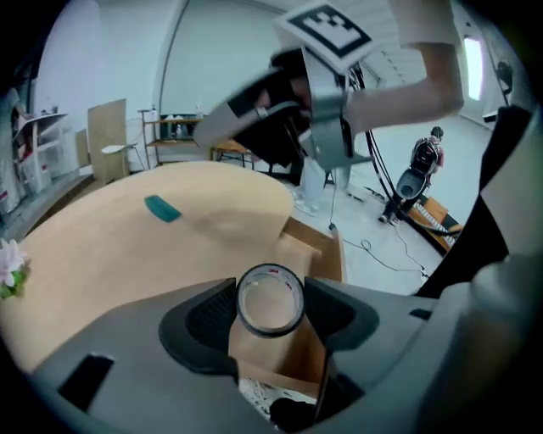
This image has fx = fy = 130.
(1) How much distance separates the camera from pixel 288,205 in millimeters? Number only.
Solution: 333
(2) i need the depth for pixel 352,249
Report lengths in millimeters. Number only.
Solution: 935
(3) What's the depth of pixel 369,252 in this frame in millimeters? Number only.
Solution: 954
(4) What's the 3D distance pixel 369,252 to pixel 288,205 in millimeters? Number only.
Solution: 1088
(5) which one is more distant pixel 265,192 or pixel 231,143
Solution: pixel 231,143
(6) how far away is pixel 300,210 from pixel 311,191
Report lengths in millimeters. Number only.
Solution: 213
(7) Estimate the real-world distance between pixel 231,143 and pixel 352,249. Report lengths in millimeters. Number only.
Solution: 1515
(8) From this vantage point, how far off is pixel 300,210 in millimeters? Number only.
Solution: 1257
